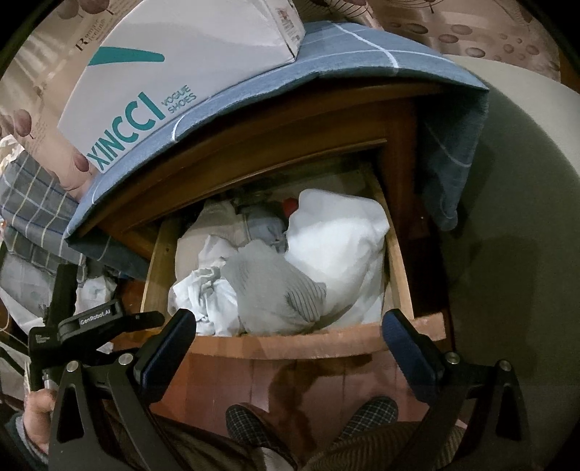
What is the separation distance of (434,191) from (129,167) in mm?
266

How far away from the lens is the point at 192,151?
0.440 ft

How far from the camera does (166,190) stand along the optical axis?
8.44 inches

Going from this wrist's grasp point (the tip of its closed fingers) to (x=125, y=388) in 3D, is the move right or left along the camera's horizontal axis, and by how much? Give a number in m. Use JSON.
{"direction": "left", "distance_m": 0.053}

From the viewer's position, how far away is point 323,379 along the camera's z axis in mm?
429

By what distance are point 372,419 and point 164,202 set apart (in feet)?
1.59

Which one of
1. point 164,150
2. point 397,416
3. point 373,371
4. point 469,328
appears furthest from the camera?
point 373,371

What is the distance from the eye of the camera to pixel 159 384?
6.1 cm

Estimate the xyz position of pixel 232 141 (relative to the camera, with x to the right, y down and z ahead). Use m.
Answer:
(-0.037, -0.068, 0.131)

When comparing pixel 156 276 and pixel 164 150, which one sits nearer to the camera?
pixel 164 150

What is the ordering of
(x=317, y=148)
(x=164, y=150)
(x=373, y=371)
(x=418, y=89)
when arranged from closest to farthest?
(x=418, y=89)
(x=164, y=150)
(x=317, y=148)
(x=373, y=371)

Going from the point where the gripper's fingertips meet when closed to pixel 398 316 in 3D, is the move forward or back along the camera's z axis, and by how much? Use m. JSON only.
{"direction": "back", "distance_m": 0.040}

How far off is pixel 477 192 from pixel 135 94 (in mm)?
354

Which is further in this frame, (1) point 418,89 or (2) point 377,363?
(2) point 377,363

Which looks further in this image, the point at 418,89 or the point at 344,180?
the point at 344,180

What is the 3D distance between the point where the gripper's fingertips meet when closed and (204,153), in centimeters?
11.8

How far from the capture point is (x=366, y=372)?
401mm

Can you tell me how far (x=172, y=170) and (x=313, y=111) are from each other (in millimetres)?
112

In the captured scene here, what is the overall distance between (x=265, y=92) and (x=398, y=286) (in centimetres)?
17.4

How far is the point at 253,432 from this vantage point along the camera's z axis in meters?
0.35

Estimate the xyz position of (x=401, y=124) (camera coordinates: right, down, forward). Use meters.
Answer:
(0.089, -0.097, 0.141)

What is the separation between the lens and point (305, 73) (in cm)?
8.0

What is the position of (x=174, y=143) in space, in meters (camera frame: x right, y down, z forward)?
(-0.067, -0.060, 0.108)

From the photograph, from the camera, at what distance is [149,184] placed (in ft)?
0.53

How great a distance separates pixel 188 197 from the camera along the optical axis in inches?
9.01

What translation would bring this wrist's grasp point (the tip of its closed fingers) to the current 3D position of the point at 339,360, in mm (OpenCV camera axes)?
(109, 214, 306)
